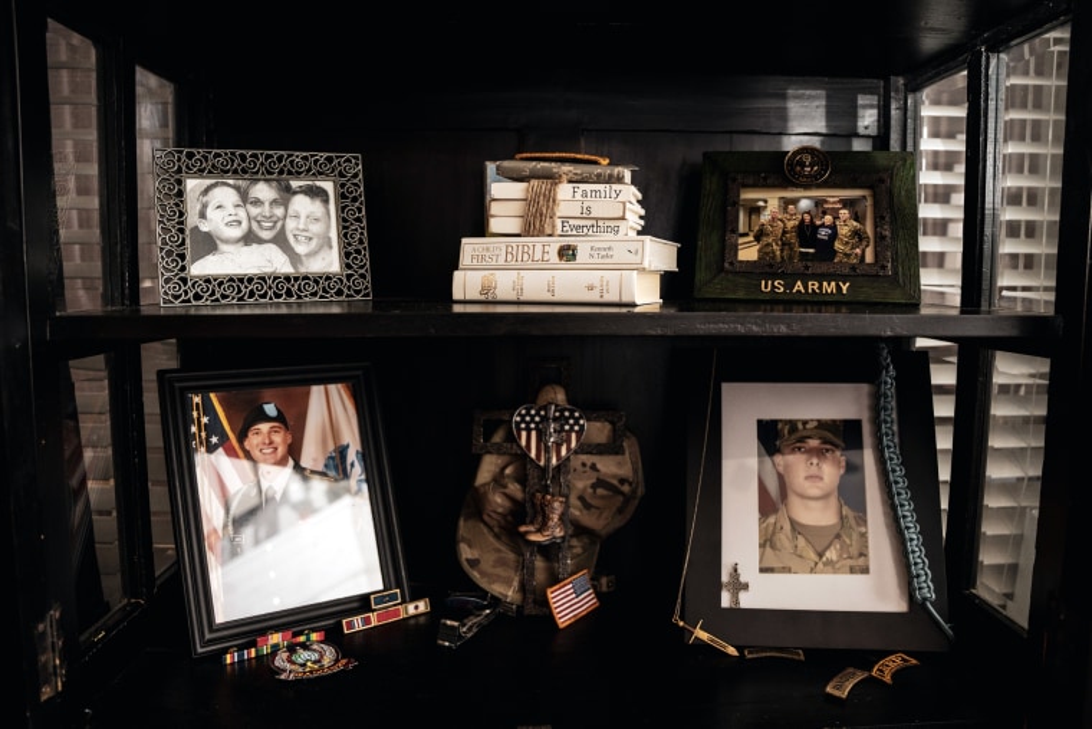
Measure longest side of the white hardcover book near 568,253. 0.22 metres
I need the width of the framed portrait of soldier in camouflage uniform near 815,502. 0.26 metres
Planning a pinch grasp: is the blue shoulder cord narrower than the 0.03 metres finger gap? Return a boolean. true
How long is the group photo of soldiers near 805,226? 0.14 metres
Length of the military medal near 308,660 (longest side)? 0.08 metres
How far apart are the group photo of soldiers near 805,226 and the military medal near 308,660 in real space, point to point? 0.68 metres
